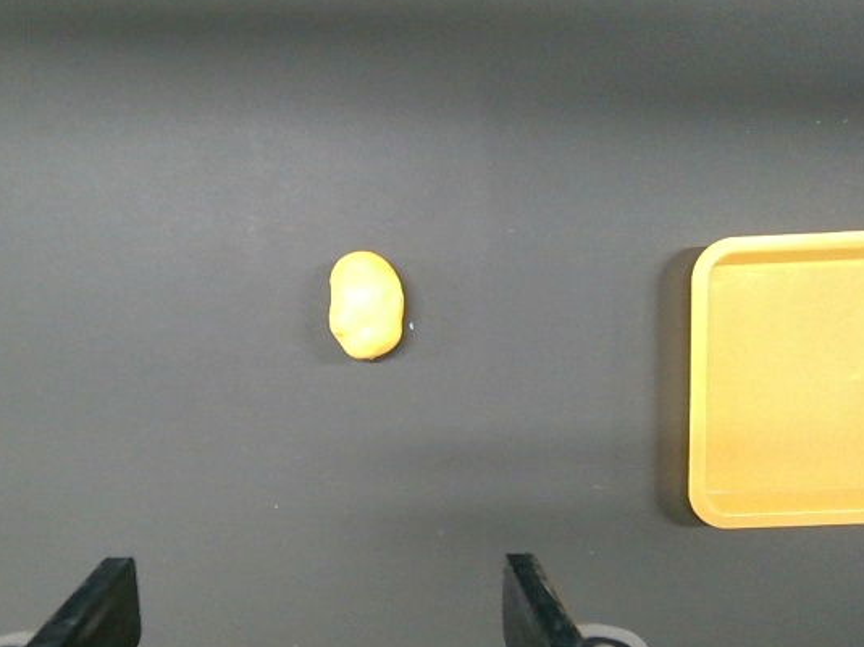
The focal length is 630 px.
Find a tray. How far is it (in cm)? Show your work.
Pixel: (782, 304)
Edges: (780, 236), (780, 525)
Apparent span = 525 - 236 = 289 px
Real span: about 26.1 cm
Distance = focal length * real span / apparent span = 630 * 26.1 / 289 = 56.9 cm
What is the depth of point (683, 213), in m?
0.56
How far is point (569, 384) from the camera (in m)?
0.58
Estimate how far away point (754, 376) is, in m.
0.57
